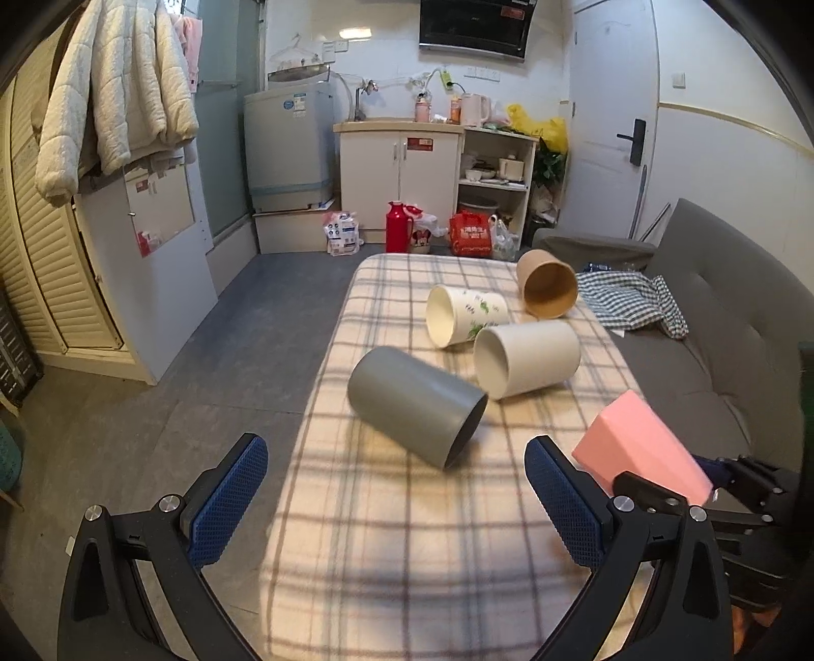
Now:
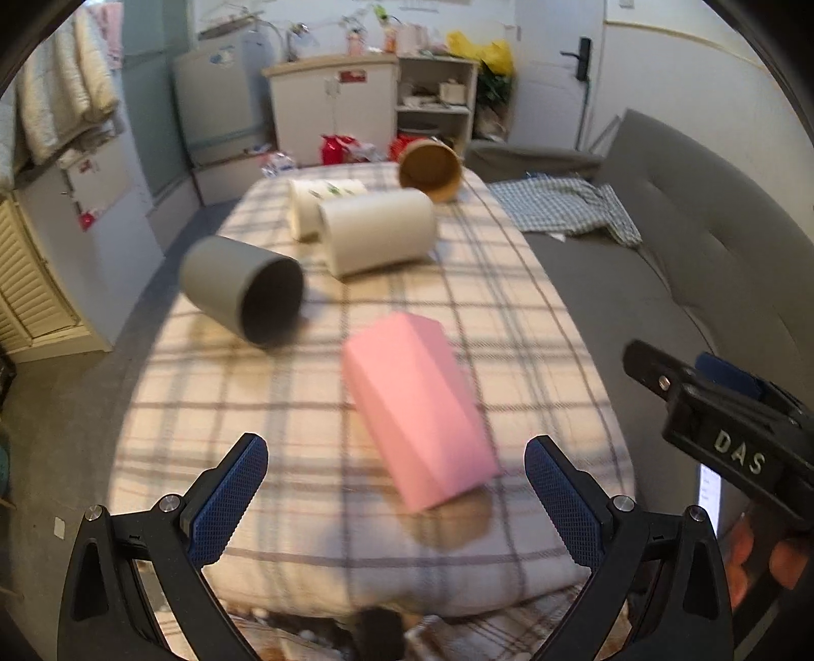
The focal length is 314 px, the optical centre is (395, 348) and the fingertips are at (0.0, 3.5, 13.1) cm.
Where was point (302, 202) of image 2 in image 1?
[458, 316]
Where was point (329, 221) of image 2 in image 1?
[508, 353]
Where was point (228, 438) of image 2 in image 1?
[424, 559]
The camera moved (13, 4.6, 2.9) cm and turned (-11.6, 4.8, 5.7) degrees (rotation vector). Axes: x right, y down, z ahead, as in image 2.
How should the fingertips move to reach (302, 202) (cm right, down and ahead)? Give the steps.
Same point in image 1: (458, 316)
Lens distortion: too large to triangulate
Depth by eye ≈ 28.8 cm
Right of the camera ≈ -9.6 cm
Down from the camera ≈ -15.0 cm
From the fingertips = (right, down, depth) - fingertips = (-9.6, -15.0, 28.8) - (0.0, 3.5, 13.1) = (-9.6, -18.5, 15.7) cm
Would the fingertips close on that exact spot? no
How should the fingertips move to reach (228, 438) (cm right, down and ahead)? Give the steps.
Same point in image 1: (424, 559)
Lens distortion: too large to triangulate
Depth by eye ≈ 18.6 cm
Right of the camera ≈ -11.5 cm
Down from the camera ≈ 6.2 cm
From the fingertips = (right, down, depth) - fingertips = (-11.5, 6.2, 18.6) - (0.0, 3.5, 13.1) = (-11.5, 2.7, 5.5) cm
Would the fingertips close on that exact spot? no
